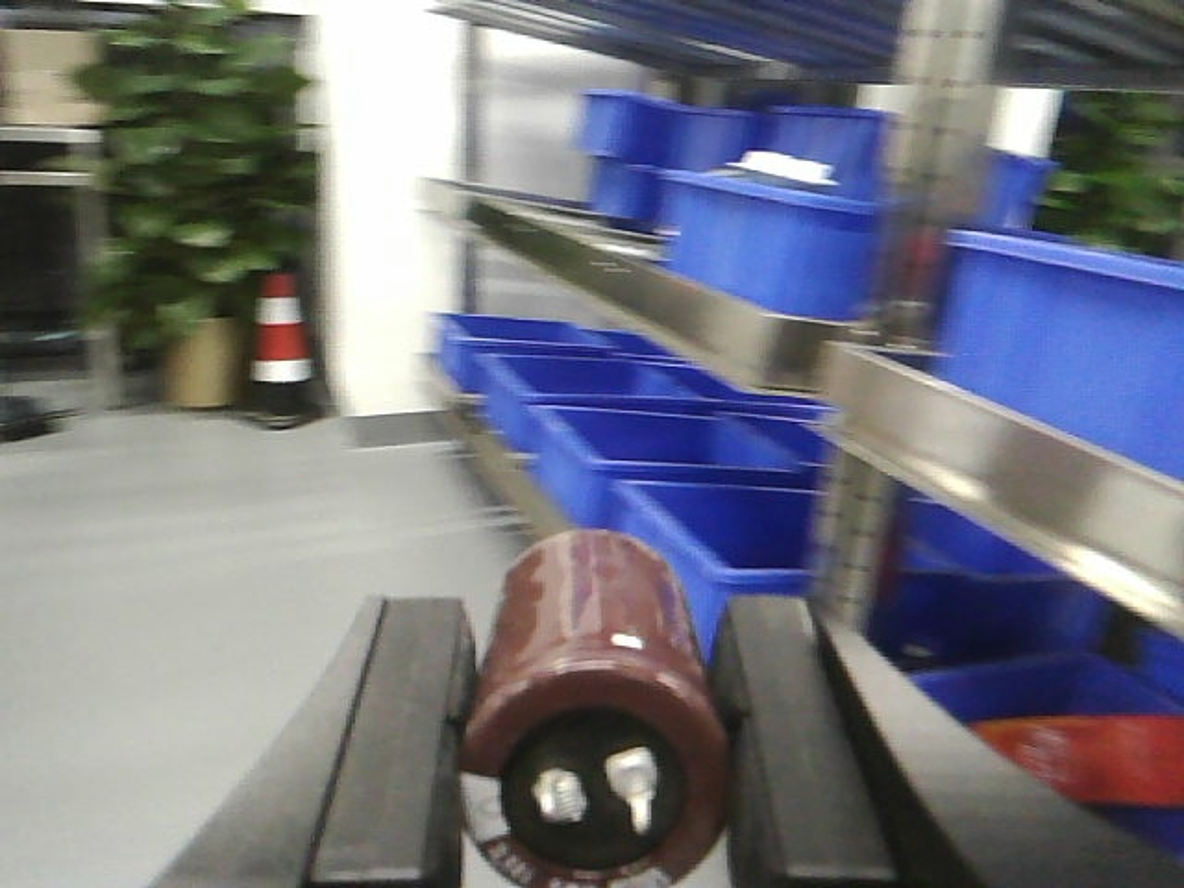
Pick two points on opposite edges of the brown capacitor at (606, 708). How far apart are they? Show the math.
Actual size ≈ 2.6 cm
Opposite edges: (472, 708), (715, 708)
Size in pixels = 715 - 472 = 243 px
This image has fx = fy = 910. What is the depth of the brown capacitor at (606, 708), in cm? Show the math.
Distance = focal length · actual size / size in pixels = 910 · 2.6 / 243 = 9.7 cm
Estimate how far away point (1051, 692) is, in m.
1.253
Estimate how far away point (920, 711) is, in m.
0.089
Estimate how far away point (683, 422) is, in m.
1.959
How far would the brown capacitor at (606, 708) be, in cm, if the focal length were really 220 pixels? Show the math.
Distance = focal length · actual size / size in pixels = 220 · 2.6 / 243 = 2.4 cm
